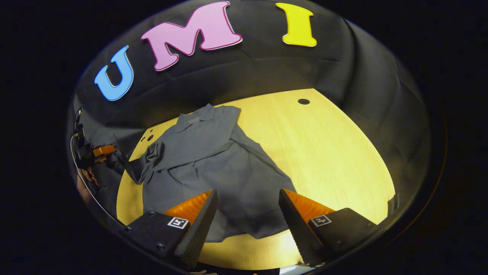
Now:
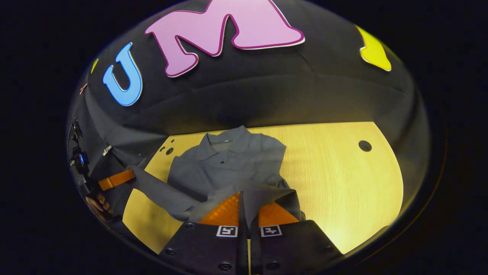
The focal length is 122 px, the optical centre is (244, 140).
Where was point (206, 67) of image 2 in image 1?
[183, 62]
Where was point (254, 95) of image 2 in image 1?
[214, 78]
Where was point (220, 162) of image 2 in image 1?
[195, 128]
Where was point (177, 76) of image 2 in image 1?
[163, 70]
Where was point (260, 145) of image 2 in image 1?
[223, 112]
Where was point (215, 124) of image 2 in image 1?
[187, 107]
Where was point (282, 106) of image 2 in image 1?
[234, 84]
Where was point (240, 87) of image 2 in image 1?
[205, 73]
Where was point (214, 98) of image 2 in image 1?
[187, 83]
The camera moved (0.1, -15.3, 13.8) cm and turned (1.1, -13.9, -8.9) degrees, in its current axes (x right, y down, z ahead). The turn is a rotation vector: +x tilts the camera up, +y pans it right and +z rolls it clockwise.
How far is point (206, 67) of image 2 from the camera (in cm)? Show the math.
In image 1: (183, 62)
Lens distortion: too large to triangulate
Depth by eye ≈ 24.6 cm
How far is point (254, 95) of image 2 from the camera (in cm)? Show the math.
In image 1: (214, 78)
Lens distortion: too large to triangulate
Depth by eye ≈ 32.9 cm
